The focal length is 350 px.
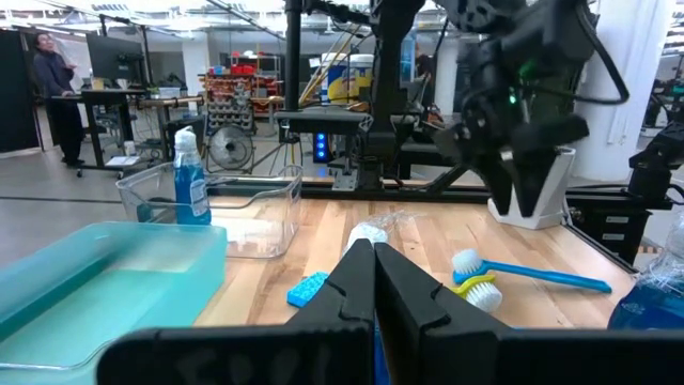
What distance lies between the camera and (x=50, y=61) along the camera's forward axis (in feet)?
12.897

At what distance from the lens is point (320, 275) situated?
477 millimetres

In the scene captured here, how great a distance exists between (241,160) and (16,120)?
110.73 inches

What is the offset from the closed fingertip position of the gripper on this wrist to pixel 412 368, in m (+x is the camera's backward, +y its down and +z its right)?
(0.043, 0.015, 0.003)

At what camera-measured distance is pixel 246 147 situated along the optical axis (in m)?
3.781

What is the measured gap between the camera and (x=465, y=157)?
0.404 meters

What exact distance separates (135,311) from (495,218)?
649 mm

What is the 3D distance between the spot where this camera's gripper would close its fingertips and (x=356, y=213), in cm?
62.5

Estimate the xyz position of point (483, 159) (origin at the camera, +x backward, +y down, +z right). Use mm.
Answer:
(-403, -40, 162)

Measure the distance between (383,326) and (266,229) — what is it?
0.474 metres

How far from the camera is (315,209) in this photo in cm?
74.8

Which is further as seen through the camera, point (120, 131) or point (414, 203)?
point (120, 131)

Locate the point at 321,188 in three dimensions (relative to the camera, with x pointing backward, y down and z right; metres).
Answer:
(-0.855, -0.014, -0.059)

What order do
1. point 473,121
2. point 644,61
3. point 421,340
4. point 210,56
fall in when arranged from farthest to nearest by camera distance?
point 210,56, point 644,61, point 473,121, point 421,340

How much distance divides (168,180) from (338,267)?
567 mm

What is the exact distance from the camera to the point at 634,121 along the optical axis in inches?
130.47

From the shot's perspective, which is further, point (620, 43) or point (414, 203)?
point (620, 43)

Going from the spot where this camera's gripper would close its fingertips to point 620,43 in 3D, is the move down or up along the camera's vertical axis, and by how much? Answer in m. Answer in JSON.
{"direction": "up", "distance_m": 1.449}

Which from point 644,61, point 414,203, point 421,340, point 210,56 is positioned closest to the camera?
point 421,340

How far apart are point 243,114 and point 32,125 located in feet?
8.824

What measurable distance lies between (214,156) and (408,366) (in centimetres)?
400.0

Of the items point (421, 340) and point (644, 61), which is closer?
point (421, 340)

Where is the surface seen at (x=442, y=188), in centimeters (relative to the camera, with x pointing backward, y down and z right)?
(-84.1, -1.4, 23.8)

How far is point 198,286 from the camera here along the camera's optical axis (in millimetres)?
395

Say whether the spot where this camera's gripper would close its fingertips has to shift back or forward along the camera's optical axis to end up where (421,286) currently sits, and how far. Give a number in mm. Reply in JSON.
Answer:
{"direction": "back", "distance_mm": 35}

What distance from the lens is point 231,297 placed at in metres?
0.442

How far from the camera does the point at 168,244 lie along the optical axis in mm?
475
